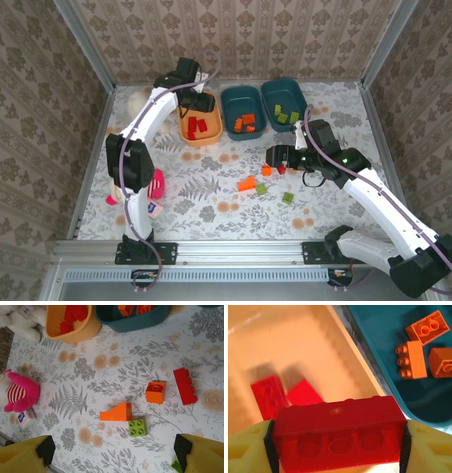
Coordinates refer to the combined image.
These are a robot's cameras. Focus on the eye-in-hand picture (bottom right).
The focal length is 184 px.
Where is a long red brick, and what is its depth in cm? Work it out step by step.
Location: (340, 428)
Edge pixels: (273, 443), (405, 426)
Span in the image = sqrt((405 - 273)^2 + (443 - 426)^2) = 133 px
Actual span: about 5.8 cm
Depth = focal length * actual span / span in the image = 184 * 5.8 / 133 = 8.0 cm
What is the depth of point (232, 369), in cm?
23.8
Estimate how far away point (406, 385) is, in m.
0.262
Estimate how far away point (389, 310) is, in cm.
27.1
